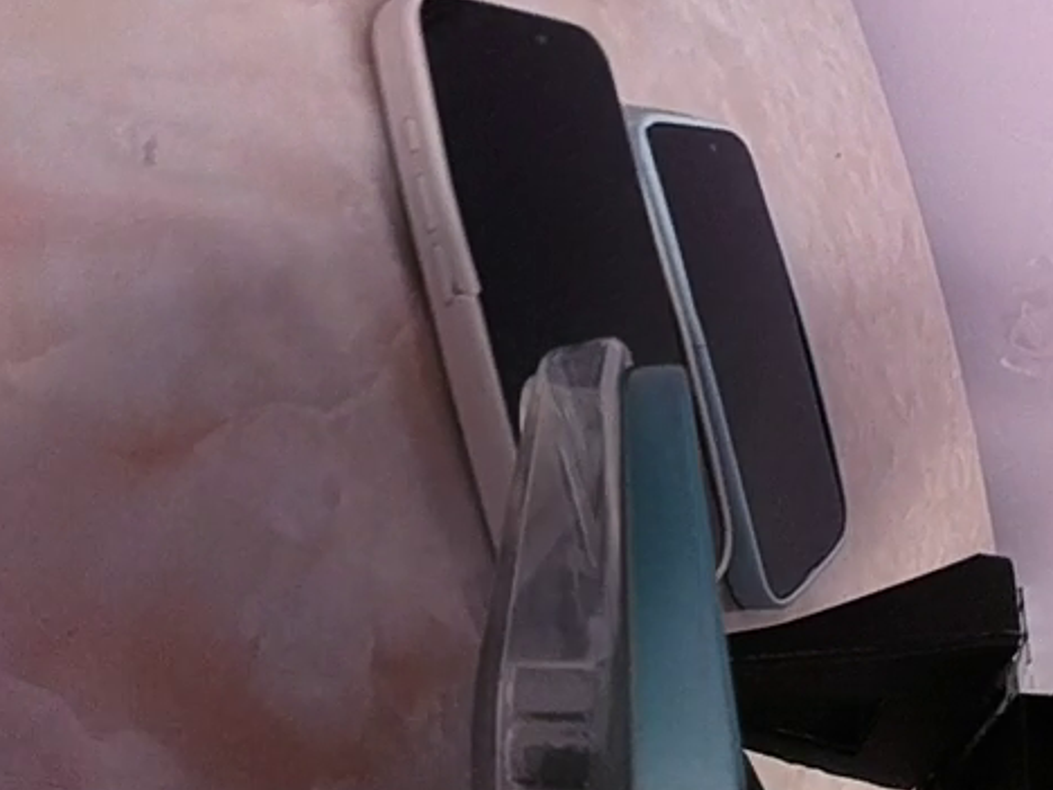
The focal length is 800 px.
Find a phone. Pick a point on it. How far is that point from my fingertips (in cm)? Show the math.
Where the fingertips would meet: at (637, 781), depth ≈ 9.4 cm
Phone: at (732, 295), depth ≈ 23.6 cm
Ahead = object depth - fingertip depth = 23.6 - 9.4 = 14.2 cm
Right of the fingertips ≈ 3.0 cm
Down from the fingertips ≈ -7.8 cm
Straight-line distance = √(ahead² + right² + down²) = √(14.2² + 3.0² + (-7.8)²) = 16.5 cm
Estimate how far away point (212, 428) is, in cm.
11.1
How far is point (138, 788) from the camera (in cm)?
8.7
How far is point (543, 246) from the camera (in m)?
0.17
